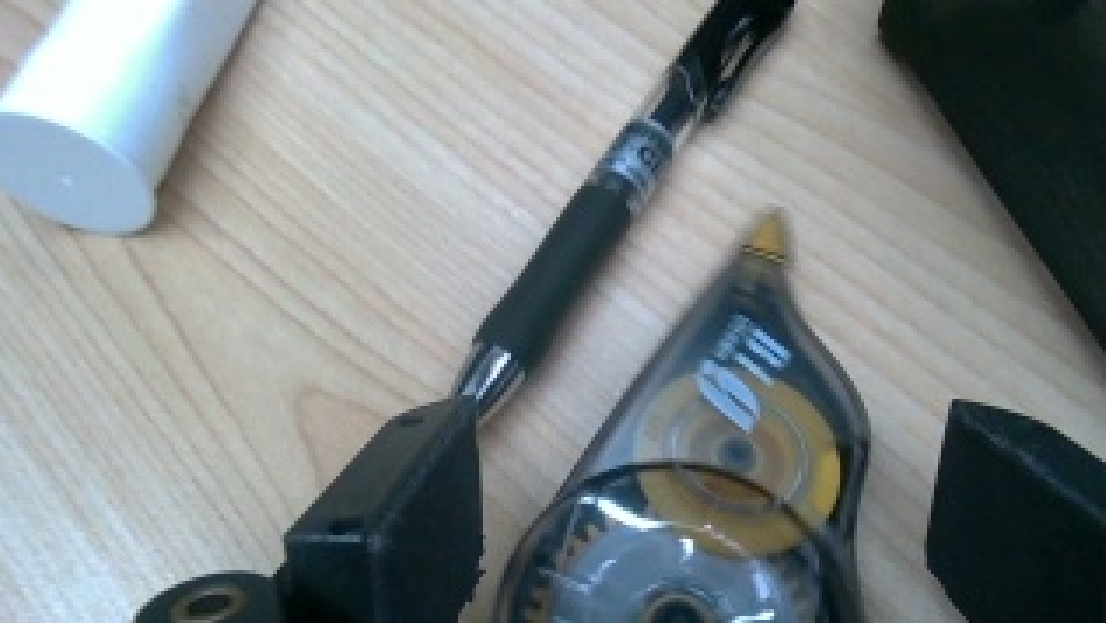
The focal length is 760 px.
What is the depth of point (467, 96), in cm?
16.1
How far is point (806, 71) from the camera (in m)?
0.172
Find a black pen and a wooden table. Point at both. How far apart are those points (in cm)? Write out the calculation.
Black pen: at (593, 264), depth ≈ 13.5 cm
Wooden table: at (103, 435), depth ≈ 12.0 cm
Offset across the image ≈ 8.3 cm
Depth offset = 13.5 - 12.0 = 1.5 cm
Straight-line distance = sqrt(offset across the image^2 + depth offset^2) = sqrt(8.3^2 + 1.5^2) = 8.4 cm
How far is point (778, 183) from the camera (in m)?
0.156
